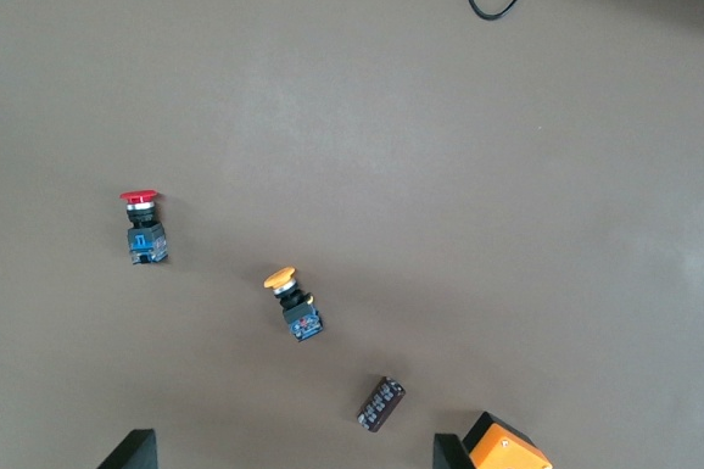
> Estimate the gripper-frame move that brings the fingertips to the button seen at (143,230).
18.8 cm left; 6.5 cm up; 35.5 cm forward
